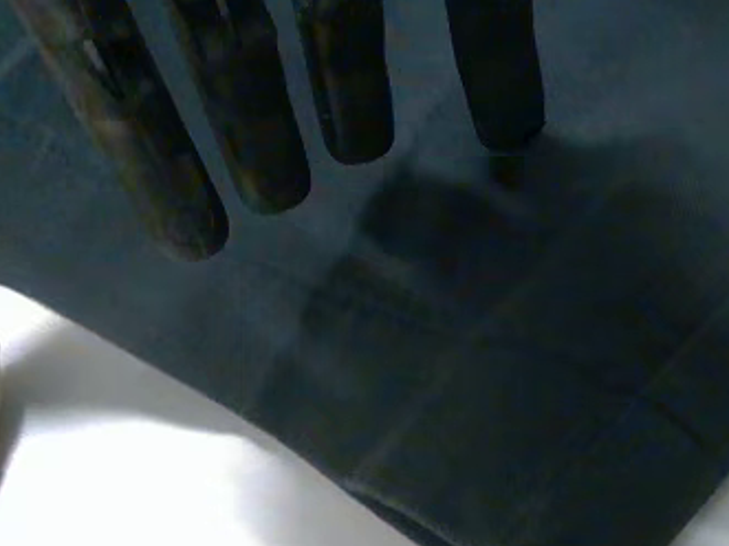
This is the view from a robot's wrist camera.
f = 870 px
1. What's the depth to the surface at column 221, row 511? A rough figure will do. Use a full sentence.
The surface at column 221, row 511 lies at roughly 18 cm from the camera.
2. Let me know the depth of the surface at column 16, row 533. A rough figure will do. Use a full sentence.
Looking through the camera, the surface at column 16, row 533 is about 21 cm away.
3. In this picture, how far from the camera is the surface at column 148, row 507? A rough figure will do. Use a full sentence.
The camera is separated from the surface at column 148, row 507 by 19 cm.
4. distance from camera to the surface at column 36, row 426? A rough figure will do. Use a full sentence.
The surface at column 36, row 426 has a depth from the camera of 23 cm.
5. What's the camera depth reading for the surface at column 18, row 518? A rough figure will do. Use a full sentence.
From the viewpoint of this photo, the surface at column 18, row 518 is 21 cm away.
